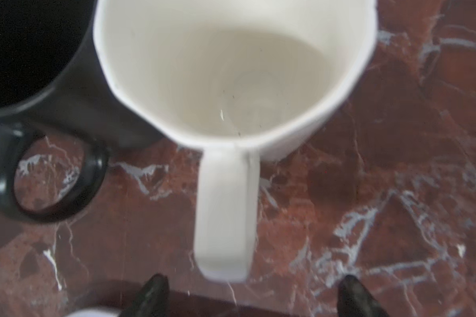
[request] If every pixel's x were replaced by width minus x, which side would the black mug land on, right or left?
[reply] Right
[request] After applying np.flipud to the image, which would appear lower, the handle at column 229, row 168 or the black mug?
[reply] The black mug
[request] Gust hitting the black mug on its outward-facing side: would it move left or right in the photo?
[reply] Right
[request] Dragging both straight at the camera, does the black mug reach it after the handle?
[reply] Yes
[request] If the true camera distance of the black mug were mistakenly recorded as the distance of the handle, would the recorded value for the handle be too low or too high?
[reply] Too high
